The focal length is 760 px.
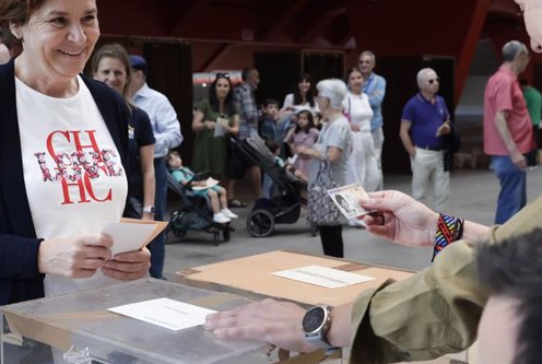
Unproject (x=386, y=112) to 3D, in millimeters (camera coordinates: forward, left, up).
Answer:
(14587, -2204, 1341)

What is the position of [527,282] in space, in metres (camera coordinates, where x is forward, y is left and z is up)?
(0.57, -0.19, -0.07)

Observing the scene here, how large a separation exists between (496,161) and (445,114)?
0.87 m

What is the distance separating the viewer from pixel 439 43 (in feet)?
49.1

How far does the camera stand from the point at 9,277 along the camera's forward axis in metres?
1.68

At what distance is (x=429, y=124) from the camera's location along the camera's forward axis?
7367 millimetres

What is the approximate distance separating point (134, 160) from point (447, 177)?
3.93m

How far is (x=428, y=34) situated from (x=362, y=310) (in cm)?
1468

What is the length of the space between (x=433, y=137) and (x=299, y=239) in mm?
1688

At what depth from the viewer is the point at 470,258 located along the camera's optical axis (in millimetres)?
963

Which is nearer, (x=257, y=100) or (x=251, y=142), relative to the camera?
(x=251, y=142)

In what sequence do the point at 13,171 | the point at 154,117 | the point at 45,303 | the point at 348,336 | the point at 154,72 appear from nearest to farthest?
the point at 348,336 → the point at 45,303 → the point at 13,171 → the point at 154,117 → the point at 154,72

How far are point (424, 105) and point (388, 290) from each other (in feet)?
21.6

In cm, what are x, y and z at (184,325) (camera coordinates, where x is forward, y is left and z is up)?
(128, 15, -24)

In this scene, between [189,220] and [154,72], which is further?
[154,72]

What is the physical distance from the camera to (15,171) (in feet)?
5.67

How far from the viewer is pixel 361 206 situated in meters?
1.93

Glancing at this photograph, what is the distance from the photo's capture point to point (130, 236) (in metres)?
1.66

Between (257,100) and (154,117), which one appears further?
(257,100)

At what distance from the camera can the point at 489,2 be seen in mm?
15137

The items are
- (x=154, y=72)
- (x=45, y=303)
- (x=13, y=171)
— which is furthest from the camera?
(x=154, y=72)

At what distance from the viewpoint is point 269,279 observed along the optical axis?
191 centimetres

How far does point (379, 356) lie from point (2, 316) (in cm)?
73
